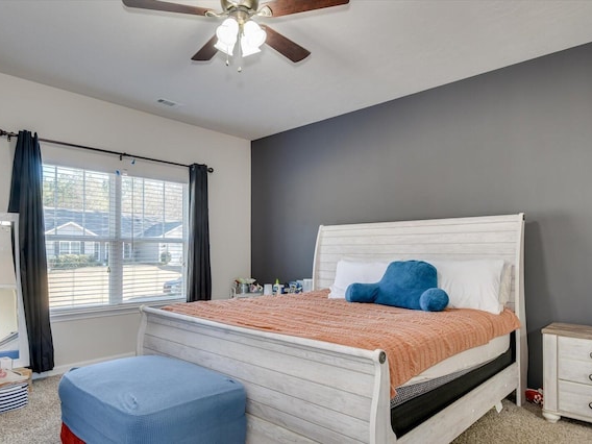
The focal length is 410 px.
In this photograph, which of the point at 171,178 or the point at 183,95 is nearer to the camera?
the point at 183,95

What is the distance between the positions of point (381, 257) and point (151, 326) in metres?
2.09

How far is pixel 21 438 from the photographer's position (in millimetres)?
2424

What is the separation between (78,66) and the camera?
3223 mm

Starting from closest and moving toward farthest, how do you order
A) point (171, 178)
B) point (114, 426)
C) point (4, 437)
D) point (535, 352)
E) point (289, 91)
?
point (114, 426)
point (4, 437)
point (535, 352)
point (289, 91)
point (171, 178)

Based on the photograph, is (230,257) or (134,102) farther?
(230,257)

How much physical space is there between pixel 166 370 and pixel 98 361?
226 centimetres

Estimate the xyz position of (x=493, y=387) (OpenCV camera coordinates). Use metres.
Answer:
(1.23, 1.03, 2.61)

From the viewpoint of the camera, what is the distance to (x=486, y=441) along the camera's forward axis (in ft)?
7.94

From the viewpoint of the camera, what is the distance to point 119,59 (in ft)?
10.2

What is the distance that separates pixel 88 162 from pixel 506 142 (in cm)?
371

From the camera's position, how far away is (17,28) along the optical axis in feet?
8.76

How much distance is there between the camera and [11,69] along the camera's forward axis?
3299 millimetres

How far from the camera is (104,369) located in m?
2.15

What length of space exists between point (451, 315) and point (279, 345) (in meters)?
1.22

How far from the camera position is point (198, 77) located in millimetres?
3456

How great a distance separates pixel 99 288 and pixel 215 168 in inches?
75.0

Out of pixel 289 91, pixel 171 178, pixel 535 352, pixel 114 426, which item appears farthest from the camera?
pixel 171 178

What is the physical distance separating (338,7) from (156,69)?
1594mm

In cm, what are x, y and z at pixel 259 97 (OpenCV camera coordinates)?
(-35, -118, 391)

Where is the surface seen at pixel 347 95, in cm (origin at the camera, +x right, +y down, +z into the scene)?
(49, -120, 392)

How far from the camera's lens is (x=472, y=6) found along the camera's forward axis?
2.49m

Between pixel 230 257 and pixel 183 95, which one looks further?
pixel 230 257
